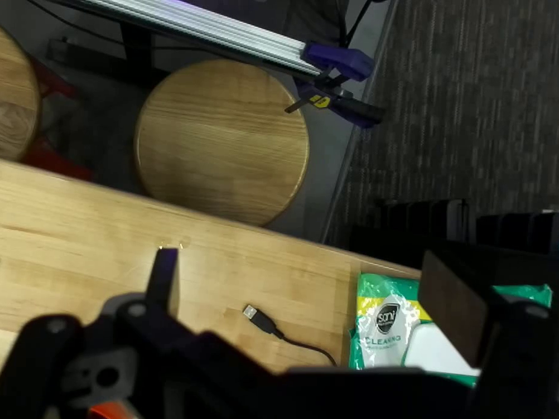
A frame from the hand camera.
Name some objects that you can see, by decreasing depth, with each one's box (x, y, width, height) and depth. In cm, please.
- round wooden stool: [135, 60, 174, 165], 79.8 cm
- black USB cable: [243, 305, 94, 61], 51.6 cm
- green wipes package: [348, 273, 204, 111], 49.4 cm

